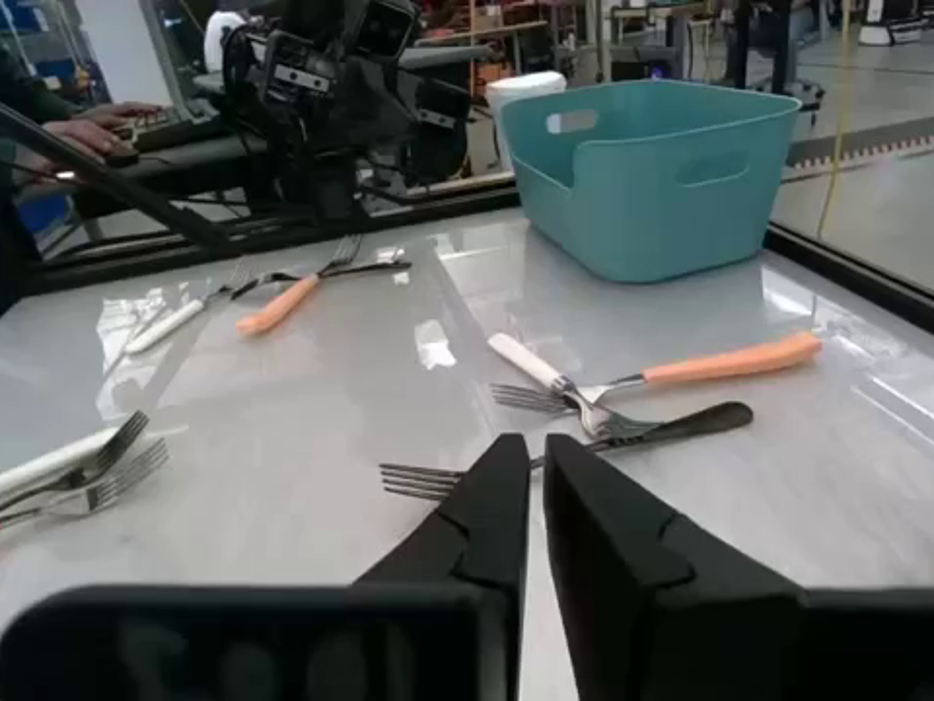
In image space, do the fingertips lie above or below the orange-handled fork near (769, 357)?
Below
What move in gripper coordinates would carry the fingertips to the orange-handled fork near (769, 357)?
0.173 metres to the right, 0.080 metres down, 0.267 metres forward
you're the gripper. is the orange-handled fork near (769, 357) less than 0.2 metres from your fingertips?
No
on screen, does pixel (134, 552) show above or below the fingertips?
Below
